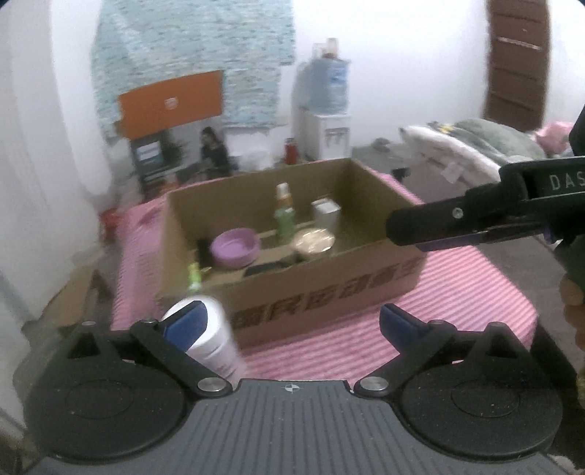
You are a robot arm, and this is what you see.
> To tow the orange board seen at (172, 102) toward the nearer side edge of the picture, do you pull it right?
no
> Does the pink cloth seen at (475, 292) come after or before the image centre in a left-to-right scan?
after
